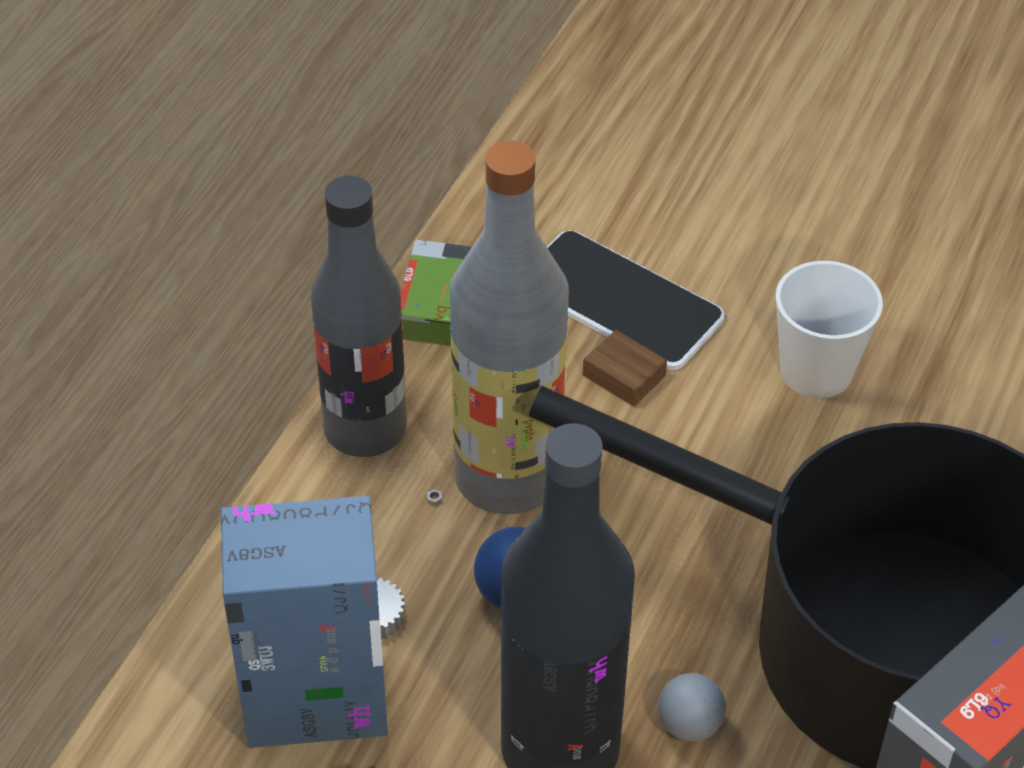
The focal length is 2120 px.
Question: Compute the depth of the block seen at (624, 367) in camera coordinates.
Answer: 1.53 metres

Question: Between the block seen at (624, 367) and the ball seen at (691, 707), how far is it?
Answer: 0.30 metres

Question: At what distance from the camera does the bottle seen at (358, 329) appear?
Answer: 1.40 metres

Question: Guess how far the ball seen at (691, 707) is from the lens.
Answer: 1.32 metres

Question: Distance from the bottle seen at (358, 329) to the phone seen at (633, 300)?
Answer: 0.27 metres

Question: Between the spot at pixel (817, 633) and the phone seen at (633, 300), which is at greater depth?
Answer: The phone seen at (633, 300)

